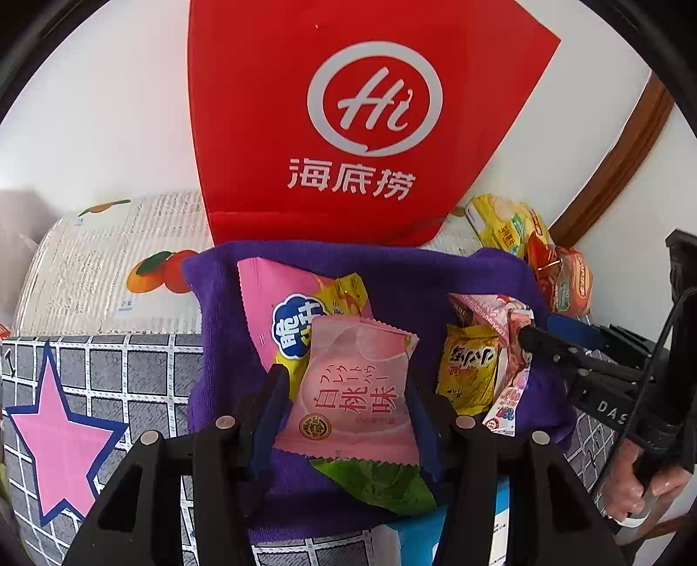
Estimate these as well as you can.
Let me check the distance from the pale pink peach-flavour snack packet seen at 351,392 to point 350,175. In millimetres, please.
148 millimeters.
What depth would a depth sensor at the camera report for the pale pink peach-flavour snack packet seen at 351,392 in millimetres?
109 millimeters.
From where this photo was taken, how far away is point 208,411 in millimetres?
135 millimeters.
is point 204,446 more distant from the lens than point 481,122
No.
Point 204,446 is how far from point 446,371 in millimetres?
183 millimeters.
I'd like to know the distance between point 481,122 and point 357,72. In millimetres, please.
97 millimeters.
